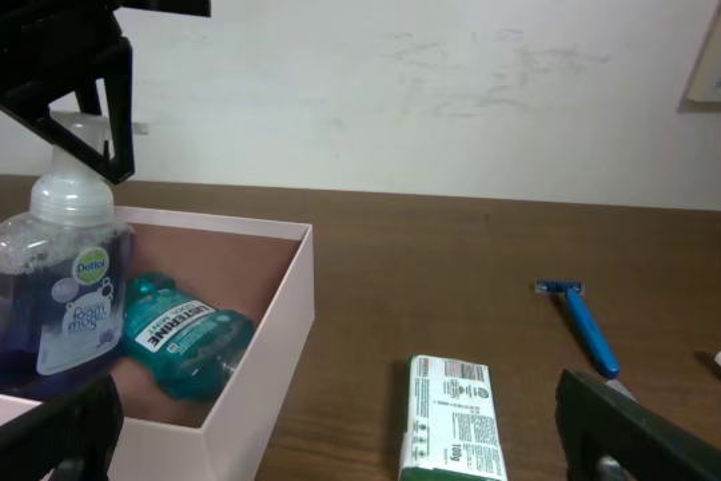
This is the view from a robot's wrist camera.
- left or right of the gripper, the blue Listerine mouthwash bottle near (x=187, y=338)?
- Left
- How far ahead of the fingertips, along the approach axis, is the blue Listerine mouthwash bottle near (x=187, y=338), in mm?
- 175 millimeters
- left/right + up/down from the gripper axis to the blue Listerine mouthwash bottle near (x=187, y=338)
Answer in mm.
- 99 millimeters left / 119 millimeters down
